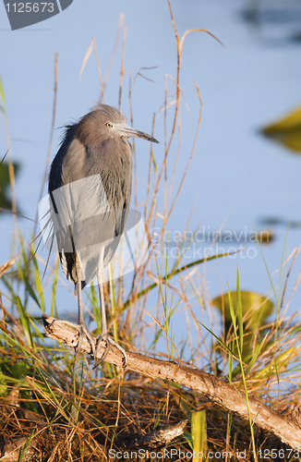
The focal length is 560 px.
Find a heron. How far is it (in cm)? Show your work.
Pixel: (96, 196)
Opposite edges: (94, 366), (100, 103)
Apparent size = sqrt((100 - 94)^2 + (366 - 103)^2) = 263 px
True size ≈ 42.0 cm
Distance = focal length * true size / apparent size = 560 * 42.0 / 263 = 89.4 cm
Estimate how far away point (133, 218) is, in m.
1.117
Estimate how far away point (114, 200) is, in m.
0.917
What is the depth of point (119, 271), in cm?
113.1
